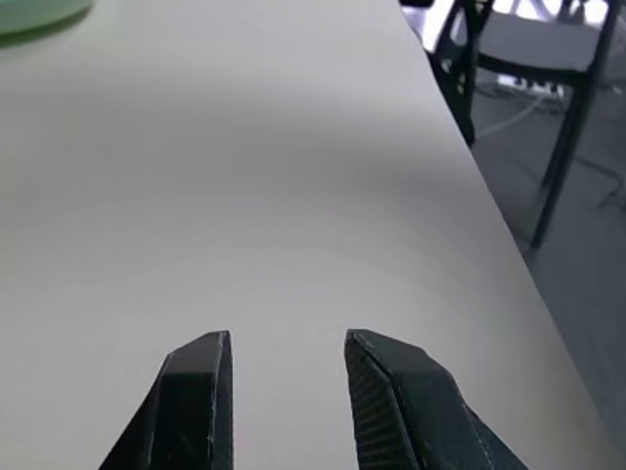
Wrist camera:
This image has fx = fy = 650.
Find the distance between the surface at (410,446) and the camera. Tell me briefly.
It's 69 mm away.
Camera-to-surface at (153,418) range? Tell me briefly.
Maybe 71 mm.
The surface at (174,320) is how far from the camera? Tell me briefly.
Depth: 186 mm.
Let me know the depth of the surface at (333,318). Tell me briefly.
198 mm, roughly.
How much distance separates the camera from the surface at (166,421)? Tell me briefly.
I'd estimate 70 mm.
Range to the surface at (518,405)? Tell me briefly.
Roughly 183 mm from the viewpoint.
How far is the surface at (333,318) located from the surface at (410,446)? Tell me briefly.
That's roughly 130 mm.
